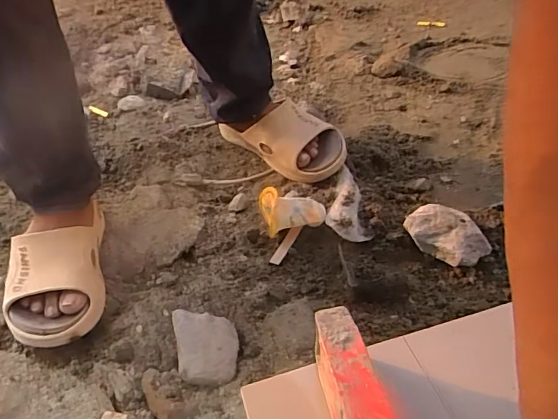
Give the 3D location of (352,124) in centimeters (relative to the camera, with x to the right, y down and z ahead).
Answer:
(12.6, -14.3, 82.5)

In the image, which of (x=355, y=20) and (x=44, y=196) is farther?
(x=355, y=20)

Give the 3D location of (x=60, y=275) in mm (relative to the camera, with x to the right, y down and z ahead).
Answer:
(-251, 76, 526)

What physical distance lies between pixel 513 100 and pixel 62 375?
0.51 metres

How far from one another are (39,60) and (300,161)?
14.25 inches

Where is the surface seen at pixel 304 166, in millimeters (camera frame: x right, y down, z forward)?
(36, -61, 704)

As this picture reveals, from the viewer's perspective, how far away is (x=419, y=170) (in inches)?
28.37

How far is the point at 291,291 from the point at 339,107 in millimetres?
412

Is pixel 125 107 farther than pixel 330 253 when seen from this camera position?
Yes

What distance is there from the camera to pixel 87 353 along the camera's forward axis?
511 mm

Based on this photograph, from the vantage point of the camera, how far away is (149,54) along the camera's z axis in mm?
1138

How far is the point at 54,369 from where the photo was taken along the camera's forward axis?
1.670ft

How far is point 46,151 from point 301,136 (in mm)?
357

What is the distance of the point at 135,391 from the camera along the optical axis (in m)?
0.49

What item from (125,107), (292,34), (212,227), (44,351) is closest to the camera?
(44,351)

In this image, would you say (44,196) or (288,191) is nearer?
(44,196)

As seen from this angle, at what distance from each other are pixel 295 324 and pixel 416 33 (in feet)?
2.63

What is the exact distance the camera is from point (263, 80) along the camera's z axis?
28.23 inches

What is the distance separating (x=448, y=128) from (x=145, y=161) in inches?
20.07

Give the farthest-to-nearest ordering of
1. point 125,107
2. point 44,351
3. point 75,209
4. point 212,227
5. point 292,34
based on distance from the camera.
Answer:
point 292,34, point 125,107, point 212,227, point 75,209, point 44,351

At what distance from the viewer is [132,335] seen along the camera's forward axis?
1.702 ft

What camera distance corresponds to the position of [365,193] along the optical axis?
67.8 cm

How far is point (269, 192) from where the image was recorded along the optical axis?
2.103ft
